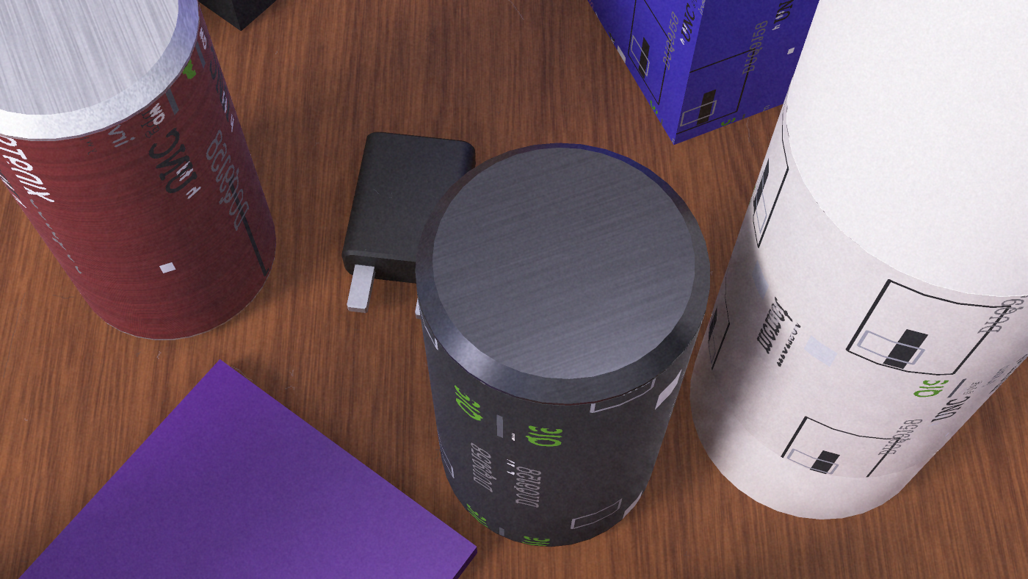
The point at (x=994, y=139) lies at roughly 7.8 inches from the camera.
The can near (x=557, y=334) lies at roughly 10.2 inches from the camera.
The plug near (x=396, y=206) lies at roughly 15.5 inches from the camera.
The point at (x=725, y=386) lies at roughly 13.2 inches from the camera.
The point at (x=242, y=241) lies at roughly 14.5 inches from the camera.
